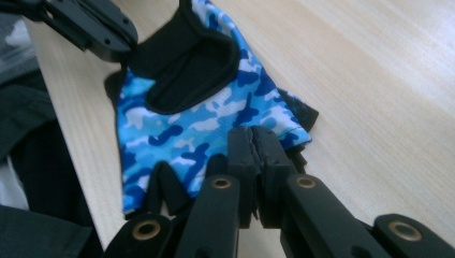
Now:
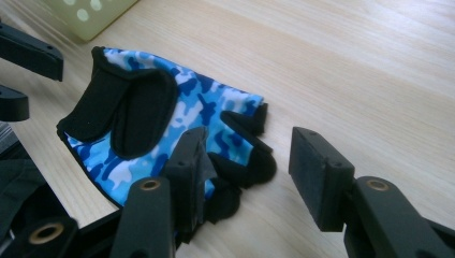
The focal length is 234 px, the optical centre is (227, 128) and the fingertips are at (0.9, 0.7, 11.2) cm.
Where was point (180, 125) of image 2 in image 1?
[213, 110]
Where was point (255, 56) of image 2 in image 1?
[313, 58]
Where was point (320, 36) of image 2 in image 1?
[389, 56]
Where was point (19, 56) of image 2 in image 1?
out of view
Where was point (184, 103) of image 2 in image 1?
[230, 92]
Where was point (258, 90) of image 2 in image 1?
[306, 96]
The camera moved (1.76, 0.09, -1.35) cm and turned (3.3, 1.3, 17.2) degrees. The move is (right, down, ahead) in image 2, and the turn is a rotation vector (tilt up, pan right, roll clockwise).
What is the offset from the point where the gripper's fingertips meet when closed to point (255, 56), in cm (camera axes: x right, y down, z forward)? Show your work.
Match in image 1: (313, 58)
Lens distortion: small
With the camera's turn undone = (313, 58) rotated by (-3.3, -1.3, -17.2) degrees = (284, 52)
Disparity in x = 284 - 255 = 29 px
Pixels from centre = 284 - 227 = 57 px
Depth = (focal length * move right - pixels from centre * move ahead) / disparity = (234 * 1.76 - 57 * (-1.35)) / 29 = (411.84 - (-76.95)) / 29 = 488.79 / 29 = 16.9 cm
Right of the camera = (x - centre x) * depth / focal length = (255 - 227) * 16.9 / 234 = 2.0 cm
Down from the camera = (y - centre y) * depth / focal length = (56 - 128) * 16.9 / 234 = -5.2 cm
Offset = (right, down, depth) - fingertips = (2.0, -5.2, 16.9) - (0.9, 0.7, 11.2) = (1.1, -5.9, 5.7) cm
Between the fingers? no
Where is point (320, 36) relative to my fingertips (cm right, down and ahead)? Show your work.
Match in image 1: (389, 56)
Lens distortion: small
With the camera's turn undone = (389, 56) rotated by (-3.3, -1.3, -17.2) degrees = (353, 29)
Disparity in x = 353 - 320 = 33 px
Pixels from centre = 353 - 227 = 126 px
Depth = (focal length * move right - pixels from centre * move ahead) / disparity = (234 * 1.76 - 126 * (-1.35)) / 33 = (411.84 - (-170.1)) / 33 = 581.94 / 33 = 17.6 cm
Right of the camera = (x - centre x) * depth / focal length = (320 - 227) * 17.6 / 234 = 7.0 cm
Down from the camera = (y - centre y) * depth / focal length = (36 - 128) * 17.6 / 234 = -6.9 cm
Offset = (right, down, depth) - fingertips = (7.0, -6.9, 17.6) - (0.9, 0.7, 11.2) = (6.1, -7.6, 6.4) cm
Between the fingers? no
